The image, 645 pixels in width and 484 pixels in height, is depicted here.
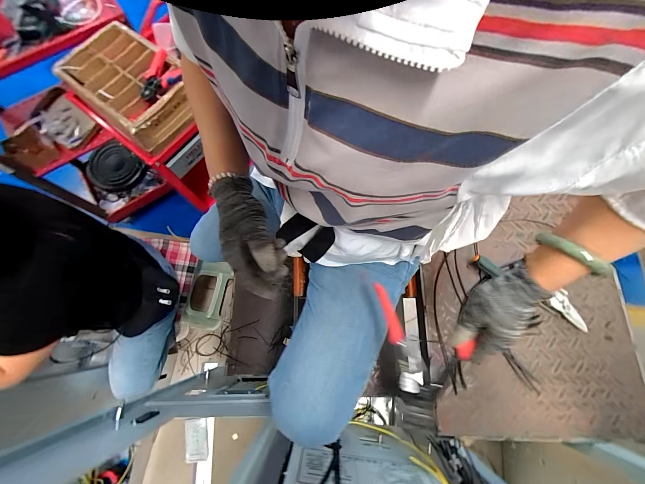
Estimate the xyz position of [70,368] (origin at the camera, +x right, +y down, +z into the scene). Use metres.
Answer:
(-1.131, 0.569, 1.253)

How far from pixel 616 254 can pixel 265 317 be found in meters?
0.99

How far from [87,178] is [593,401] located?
7.132 feet

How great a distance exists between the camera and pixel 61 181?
4.651 feet

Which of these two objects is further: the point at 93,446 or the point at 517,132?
the point at 93,446

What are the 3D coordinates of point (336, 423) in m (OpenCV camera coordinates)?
(0.019, 0.252, 0.389)

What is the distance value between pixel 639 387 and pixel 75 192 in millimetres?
2147

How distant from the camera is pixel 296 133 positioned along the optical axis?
239mm

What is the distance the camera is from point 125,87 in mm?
810

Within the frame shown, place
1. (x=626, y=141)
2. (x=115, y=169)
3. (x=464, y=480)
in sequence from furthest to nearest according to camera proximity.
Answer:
(x=115, y=169)
(x=464, y=480)
(x=626, y=141)

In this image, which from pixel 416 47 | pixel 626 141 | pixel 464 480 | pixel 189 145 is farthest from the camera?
pixel 189 145

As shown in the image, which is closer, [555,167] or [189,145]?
[555,167]

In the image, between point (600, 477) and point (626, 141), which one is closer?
point (626, 141)

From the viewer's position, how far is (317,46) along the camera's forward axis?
170 mm

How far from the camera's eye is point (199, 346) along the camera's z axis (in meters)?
1.51

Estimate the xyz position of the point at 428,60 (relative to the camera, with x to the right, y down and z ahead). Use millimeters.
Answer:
(51, -87, 135)

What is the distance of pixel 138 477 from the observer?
4.215 ft

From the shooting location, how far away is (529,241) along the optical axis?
23.16 inches

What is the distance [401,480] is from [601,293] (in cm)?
52.1

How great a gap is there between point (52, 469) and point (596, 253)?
0.98 m

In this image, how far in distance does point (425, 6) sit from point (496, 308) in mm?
310

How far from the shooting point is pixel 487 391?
529mm

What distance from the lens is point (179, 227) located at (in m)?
1.75
